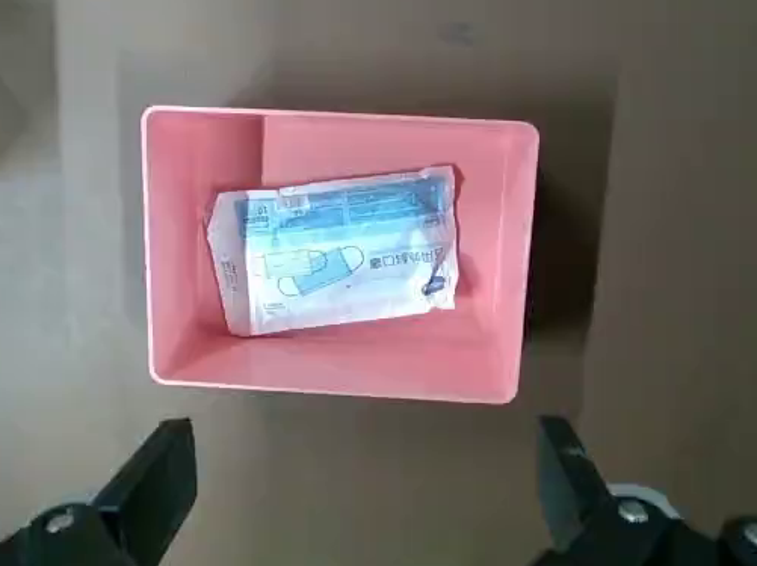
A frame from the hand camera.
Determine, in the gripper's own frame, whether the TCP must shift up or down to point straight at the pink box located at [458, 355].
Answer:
Down
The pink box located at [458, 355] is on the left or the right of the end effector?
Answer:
Right
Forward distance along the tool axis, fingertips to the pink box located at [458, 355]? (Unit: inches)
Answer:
16.1 in
